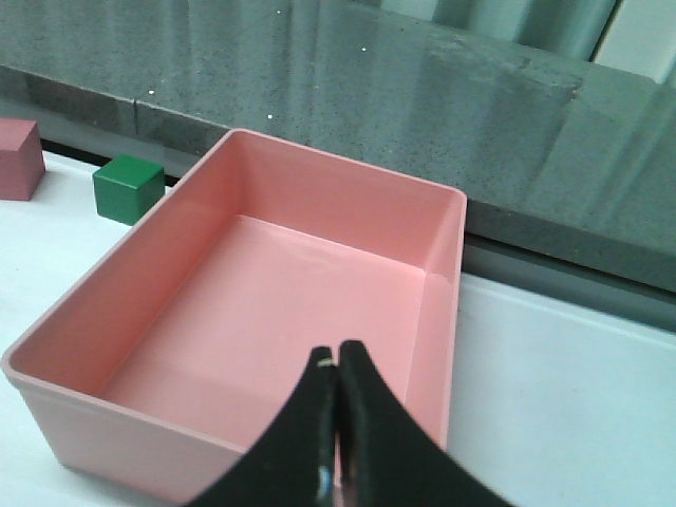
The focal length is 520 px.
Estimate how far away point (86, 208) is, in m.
0.527
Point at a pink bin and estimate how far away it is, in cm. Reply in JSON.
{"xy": [285, 248], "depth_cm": 53.5}
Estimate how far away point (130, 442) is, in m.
0.284
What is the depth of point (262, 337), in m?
0.441
